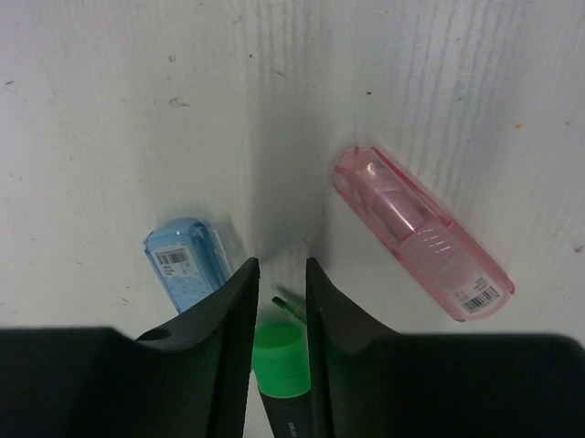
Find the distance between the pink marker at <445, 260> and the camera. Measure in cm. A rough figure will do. 13 cm
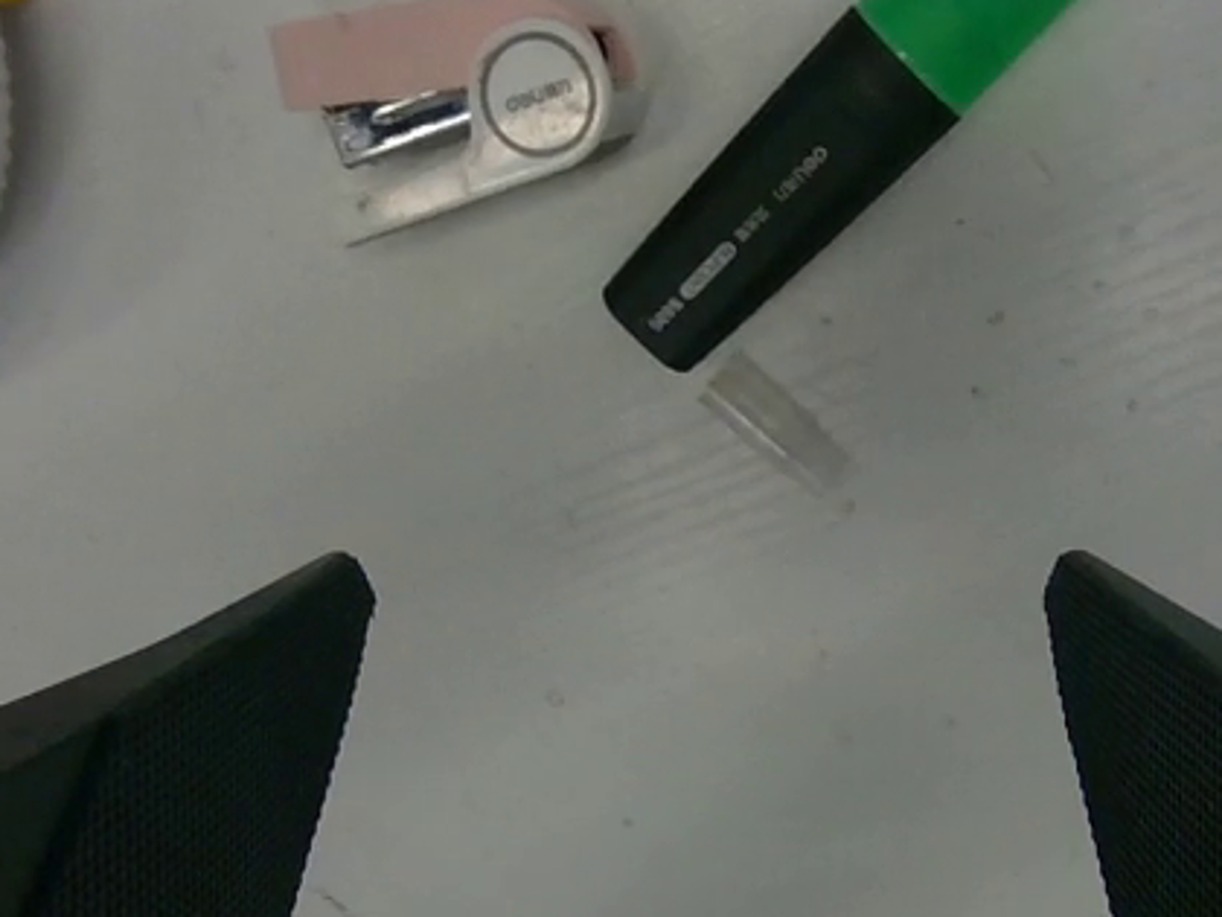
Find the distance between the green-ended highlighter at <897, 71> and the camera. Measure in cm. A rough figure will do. 19 cm
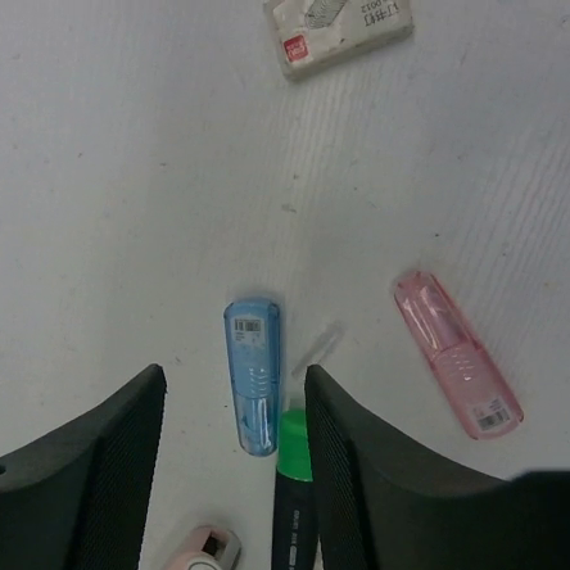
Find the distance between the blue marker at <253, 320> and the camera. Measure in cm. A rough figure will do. 24 cm
